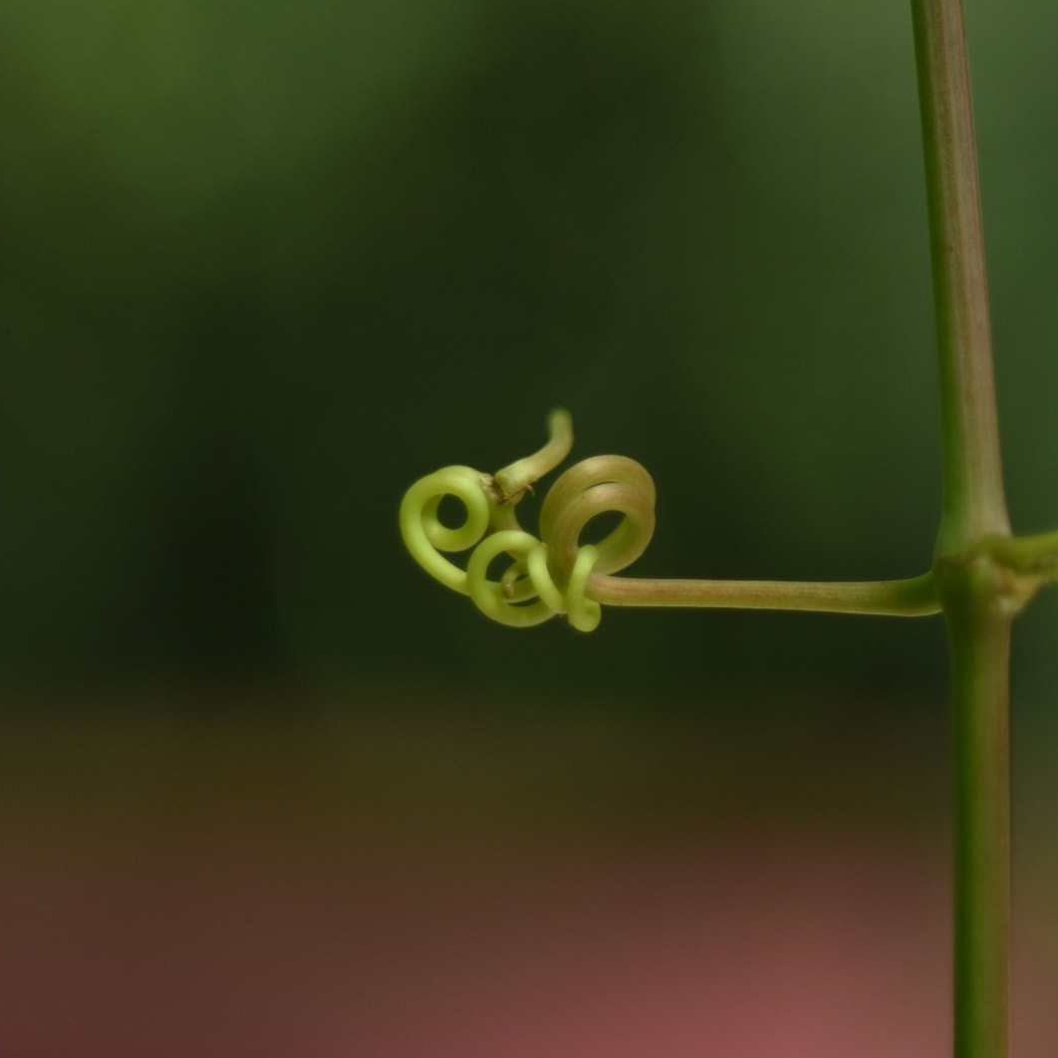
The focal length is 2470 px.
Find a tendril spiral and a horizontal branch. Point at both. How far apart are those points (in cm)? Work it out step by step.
Tendril spiral: at (528, 552), depth ≈ 17.1 cm
Horizontal branch: at (773, 595), depth ≈ 15.2 cm
Difference across the image ≈ 1.8 cm
Depth difference = 17.1 − 15.2 = 1.9 cm
Total distance = √(difference across the image² + depth difference²) = √(1.8² + 1.9²) = 2.6 cm
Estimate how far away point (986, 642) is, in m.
0.153
